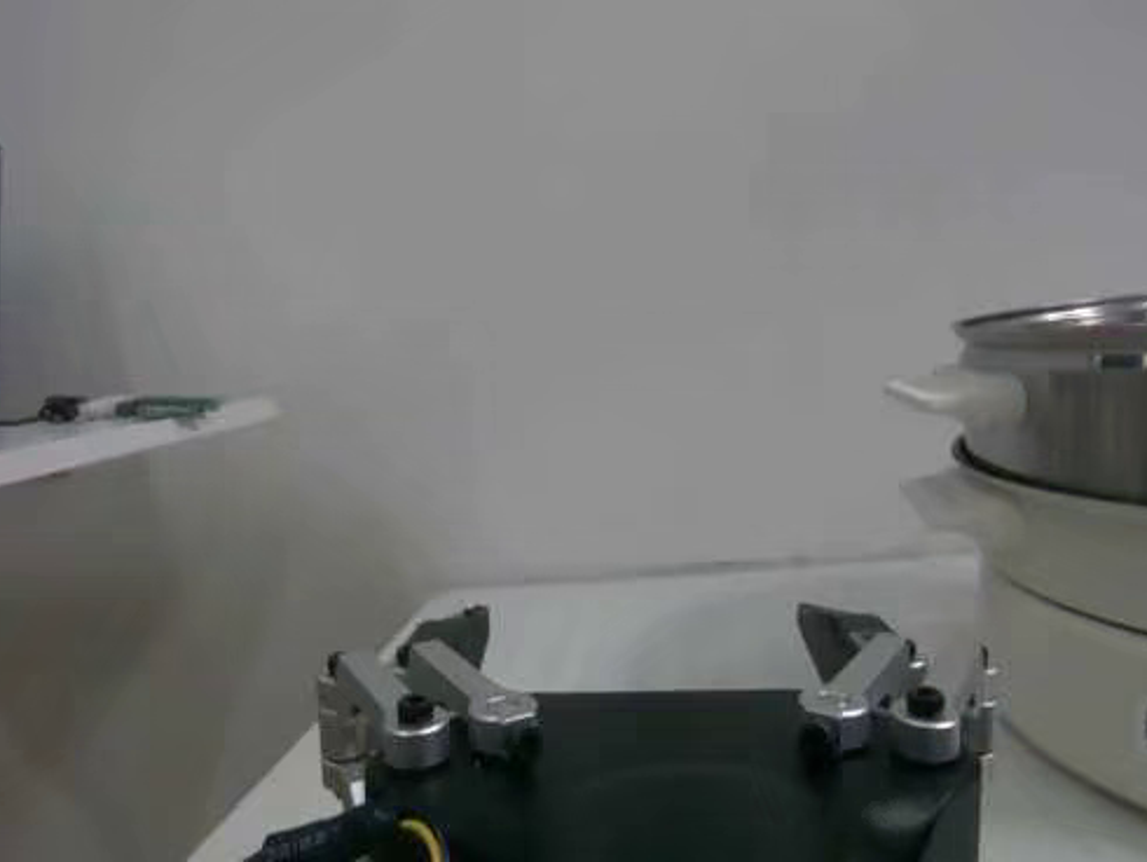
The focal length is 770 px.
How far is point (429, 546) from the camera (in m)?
0.763
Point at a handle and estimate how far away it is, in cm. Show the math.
Pixel: (977, 397)
Opposite edges: (888, 384), (1024, 405)
Span in pixels = √((1024 - 888)² + (405 - 384)²) = 138 px
True span ≈ 6.9 cm
Depth = focal length × true span / span in pixels = 770 × 6.9 / 138 = 38.5 cm
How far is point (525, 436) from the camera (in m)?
0.733
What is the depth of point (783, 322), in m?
0.687
